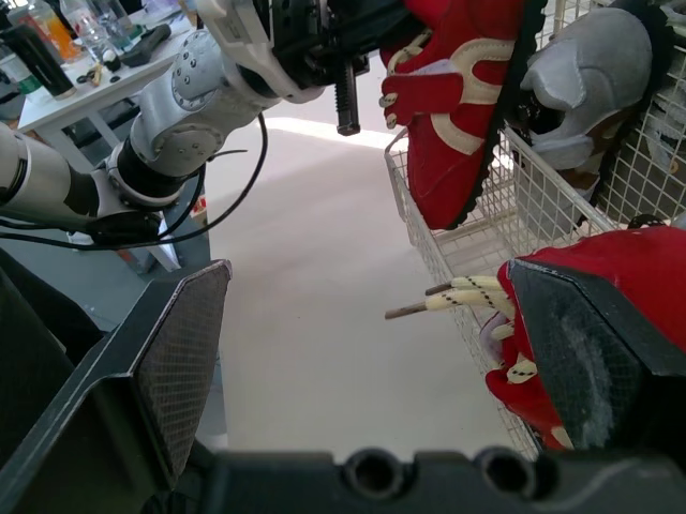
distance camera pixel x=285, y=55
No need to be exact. 23 cm.
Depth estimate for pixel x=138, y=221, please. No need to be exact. 39 cm.
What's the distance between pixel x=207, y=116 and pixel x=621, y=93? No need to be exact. 26 cm.
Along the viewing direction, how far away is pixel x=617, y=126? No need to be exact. 23 cm.
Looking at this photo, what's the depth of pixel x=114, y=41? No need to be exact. 109 cm.
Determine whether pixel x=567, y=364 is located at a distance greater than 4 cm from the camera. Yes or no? Yes.
